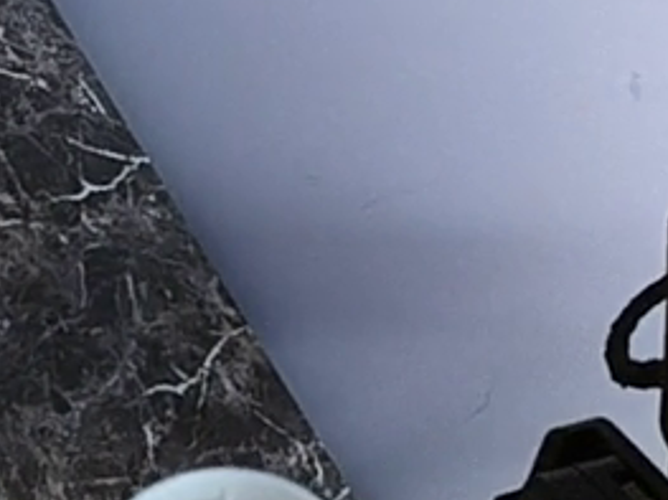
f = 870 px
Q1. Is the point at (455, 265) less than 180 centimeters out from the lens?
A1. Yes.

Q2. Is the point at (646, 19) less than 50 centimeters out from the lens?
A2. No.

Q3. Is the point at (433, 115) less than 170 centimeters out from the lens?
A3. Yes.

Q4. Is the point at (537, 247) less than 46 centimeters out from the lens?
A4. No.

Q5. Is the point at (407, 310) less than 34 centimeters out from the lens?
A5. No.

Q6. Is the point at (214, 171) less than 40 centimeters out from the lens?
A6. No.

